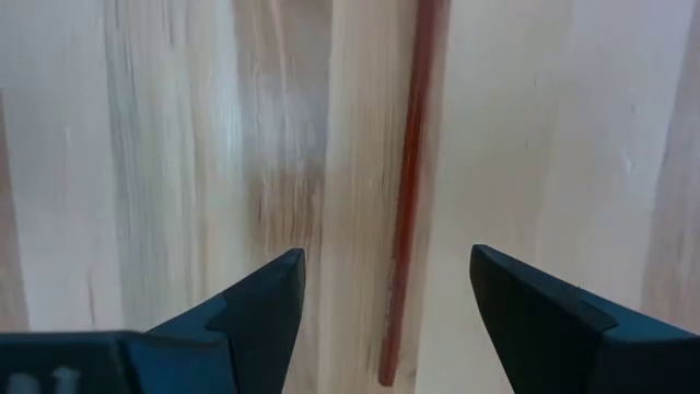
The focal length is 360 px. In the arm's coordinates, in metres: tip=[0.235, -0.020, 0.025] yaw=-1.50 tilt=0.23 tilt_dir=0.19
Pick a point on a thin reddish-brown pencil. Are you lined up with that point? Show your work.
Thin reddish-brown pencil: pixel (410, 187)
Spot straight below the gripper: (381, 236)
Error right in the picture ≈ 0.011 m
Error up in the picture ≈ 0.020 m
Picture right, in the arm's axes = (cos(yaw), sin(yaw)) = (cos(-1.50), sin(-1.50)) = (0.071, -0.997)
Picture up, in the arm's axes = (-sin(yaw), cos(yaw)) = (0.997, 0.071)
Move = error right × picture right + error up × picture up = 0.011 × (0.071, -0.997) + 0.020 × (0.997, 0.071) = (0.021, -0.010) m
Target = tip + move = (0.235, -0.020) + (0.021, -0.010) = (0.256, -0.030) m
Distance to move = √(0.021² + (-0.010)²) = 0.023 m
Lined up (within 0.02 m)? 0.023 ≥ 0.02, so no
